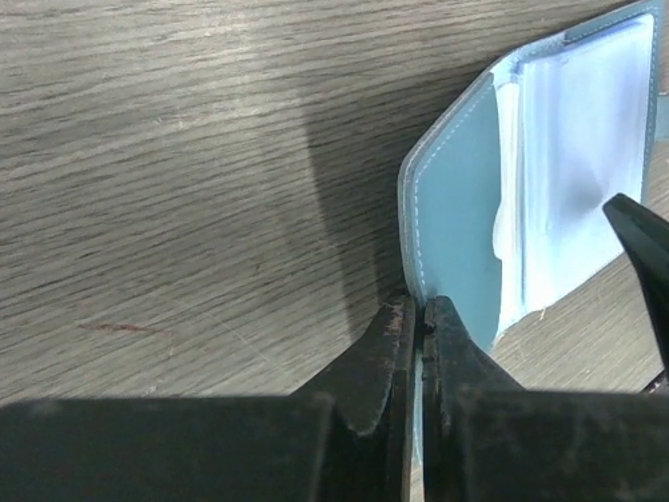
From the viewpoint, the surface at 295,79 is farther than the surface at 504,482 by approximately 3.9 in.
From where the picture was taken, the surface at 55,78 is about 4.1 in away.
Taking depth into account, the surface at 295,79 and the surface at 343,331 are 2.8 in apart.
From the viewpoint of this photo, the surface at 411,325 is 4.6 in away.
